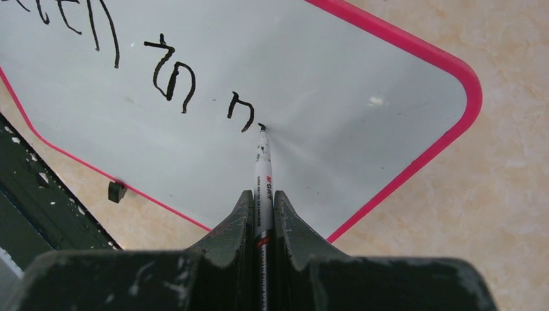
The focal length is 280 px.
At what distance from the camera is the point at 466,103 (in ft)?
0.41

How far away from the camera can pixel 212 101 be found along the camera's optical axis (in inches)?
7.35

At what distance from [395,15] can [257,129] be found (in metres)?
0.26

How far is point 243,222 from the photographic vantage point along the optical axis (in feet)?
0.31

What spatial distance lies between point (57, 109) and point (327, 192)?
10.71 inches

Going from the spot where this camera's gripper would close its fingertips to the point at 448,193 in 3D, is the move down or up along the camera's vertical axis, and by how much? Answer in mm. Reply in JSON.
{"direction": "down", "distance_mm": 24}

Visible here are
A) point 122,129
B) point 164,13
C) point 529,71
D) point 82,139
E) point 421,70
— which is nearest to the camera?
point 421,70

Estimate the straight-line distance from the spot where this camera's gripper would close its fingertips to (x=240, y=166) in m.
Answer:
0.08

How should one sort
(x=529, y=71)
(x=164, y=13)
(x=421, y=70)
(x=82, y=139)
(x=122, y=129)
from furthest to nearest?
(x=529, y=71)
(x=82, y=139)
(x=122, y=129)
(x=164, y=13)
(x=421, y=70)

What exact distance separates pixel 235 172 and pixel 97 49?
0.13m

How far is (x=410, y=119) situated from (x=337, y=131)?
4.0 cm

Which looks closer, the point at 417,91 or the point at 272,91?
the point at 417,91

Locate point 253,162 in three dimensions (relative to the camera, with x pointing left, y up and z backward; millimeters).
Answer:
(17, -4, -215)

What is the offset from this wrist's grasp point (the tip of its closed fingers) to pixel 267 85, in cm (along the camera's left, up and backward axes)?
(0.1, 6.2, -1.3)

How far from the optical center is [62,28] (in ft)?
0.63

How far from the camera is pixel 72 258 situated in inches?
1.31

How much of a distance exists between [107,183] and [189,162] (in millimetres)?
189

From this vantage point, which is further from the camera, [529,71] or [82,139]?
[529,71]

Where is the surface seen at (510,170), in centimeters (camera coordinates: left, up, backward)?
(-28.7, -1.5, -33.7)

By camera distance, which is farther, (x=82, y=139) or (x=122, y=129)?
(x=82, y=139)

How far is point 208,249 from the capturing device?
0.07m

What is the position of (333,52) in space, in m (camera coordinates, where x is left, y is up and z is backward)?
(-0.028, 0.051, -0.134)

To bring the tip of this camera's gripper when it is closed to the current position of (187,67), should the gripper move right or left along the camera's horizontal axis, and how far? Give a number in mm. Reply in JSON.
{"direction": "left", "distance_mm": 51}

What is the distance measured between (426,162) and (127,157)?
267mm

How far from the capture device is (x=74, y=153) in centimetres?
32.4

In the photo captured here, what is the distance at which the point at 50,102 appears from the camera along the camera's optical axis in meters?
0.27

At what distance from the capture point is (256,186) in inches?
5.53
